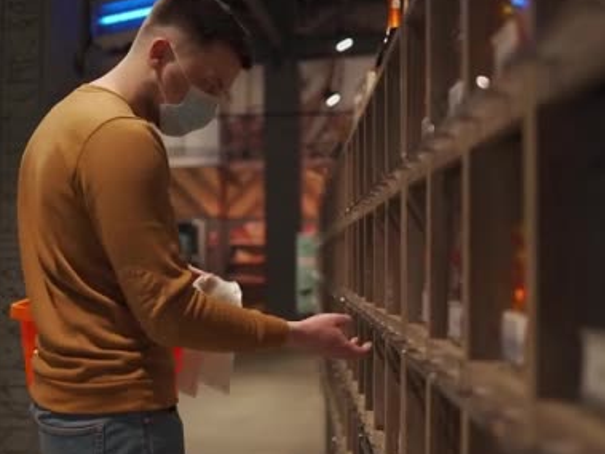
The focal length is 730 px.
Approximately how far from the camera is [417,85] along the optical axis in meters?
1.69

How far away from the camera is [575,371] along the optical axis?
79 cm

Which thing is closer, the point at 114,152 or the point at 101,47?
the point at 114,152

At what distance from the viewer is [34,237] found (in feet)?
4.99

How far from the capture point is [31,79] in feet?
11.4

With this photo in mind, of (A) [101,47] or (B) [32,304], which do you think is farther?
(A) [101,47]

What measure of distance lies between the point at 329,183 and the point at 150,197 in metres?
3.83

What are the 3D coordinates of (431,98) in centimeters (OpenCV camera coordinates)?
(25, -25, 145)

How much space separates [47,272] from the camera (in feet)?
4.91

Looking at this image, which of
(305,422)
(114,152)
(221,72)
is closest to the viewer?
(114,152)

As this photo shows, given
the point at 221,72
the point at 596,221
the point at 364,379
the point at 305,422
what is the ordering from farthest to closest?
the point at 305,422 → the point at 364,379 → the point at 221,72 → the point at 596,221

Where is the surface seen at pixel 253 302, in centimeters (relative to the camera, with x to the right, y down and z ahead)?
(-99, 150, 1438)

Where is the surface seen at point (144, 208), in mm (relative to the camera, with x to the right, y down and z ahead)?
(-297, -34, 1350)

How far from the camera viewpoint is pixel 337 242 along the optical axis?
4.18m

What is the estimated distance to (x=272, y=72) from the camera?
37.5 feet

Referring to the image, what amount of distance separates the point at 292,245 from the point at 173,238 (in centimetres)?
990

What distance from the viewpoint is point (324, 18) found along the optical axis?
11261mm

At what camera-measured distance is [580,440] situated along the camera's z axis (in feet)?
2.19

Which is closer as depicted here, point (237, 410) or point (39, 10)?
point (39, 10)

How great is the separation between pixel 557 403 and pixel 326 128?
1269cm

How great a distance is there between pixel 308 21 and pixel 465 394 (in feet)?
37.1

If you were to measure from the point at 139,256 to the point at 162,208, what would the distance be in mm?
103

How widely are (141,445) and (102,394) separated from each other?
14 cm
